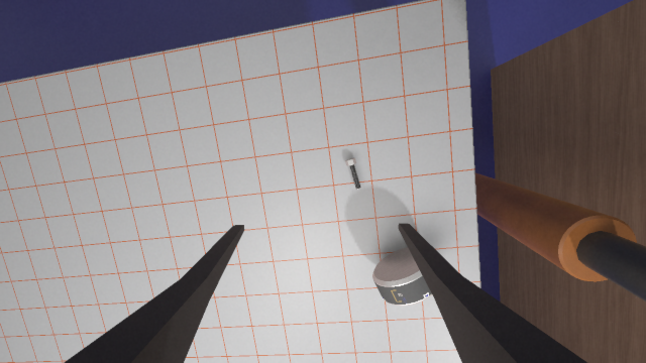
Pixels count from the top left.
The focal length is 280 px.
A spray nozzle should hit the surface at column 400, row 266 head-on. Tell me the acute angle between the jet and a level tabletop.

0°

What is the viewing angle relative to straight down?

12°

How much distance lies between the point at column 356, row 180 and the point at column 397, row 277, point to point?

5.3 inches

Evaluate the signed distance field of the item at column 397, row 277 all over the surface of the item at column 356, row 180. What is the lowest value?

4.2 inches

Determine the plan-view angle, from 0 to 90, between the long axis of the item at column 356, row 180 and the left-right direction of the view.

73°

